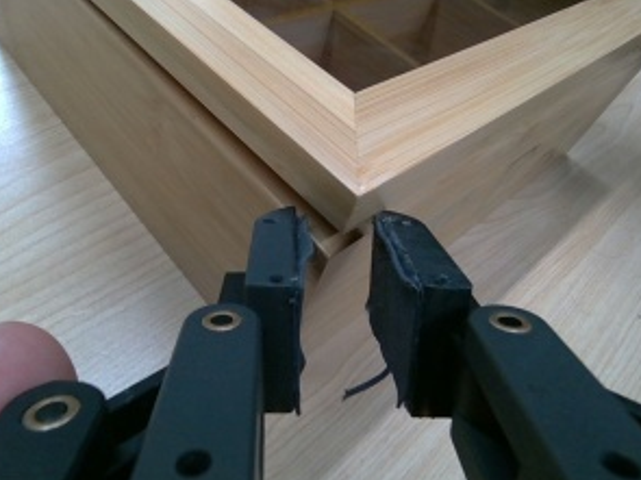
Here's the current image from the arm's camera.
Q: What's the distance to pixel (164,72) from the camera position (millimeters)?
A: About 132 millimeters
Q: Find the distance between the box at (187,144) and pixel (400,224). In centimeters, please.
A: About 6.9 centimeters
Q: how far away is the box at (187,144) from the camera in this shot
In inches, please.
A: About 5.2 inches
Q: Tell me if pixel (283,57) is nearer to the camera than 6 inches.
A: Yes
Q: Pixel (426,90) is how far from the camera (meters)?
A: About 0.127 meters
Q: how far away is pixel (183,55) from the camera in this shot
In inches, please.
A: About 4.5 inches
